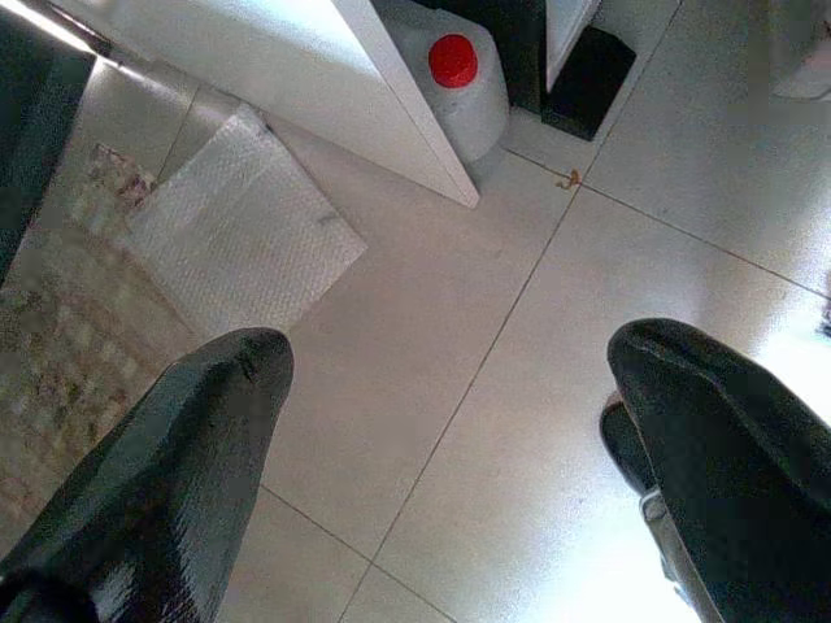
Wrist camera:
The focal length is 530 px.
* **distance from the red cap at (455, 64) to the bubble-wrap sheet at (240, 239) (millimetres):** 427
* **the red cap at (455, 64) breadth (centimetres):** 3.9
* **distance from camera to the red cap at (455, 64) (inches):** 16.9
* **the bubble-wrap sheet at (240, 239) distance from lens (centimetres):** 73.6
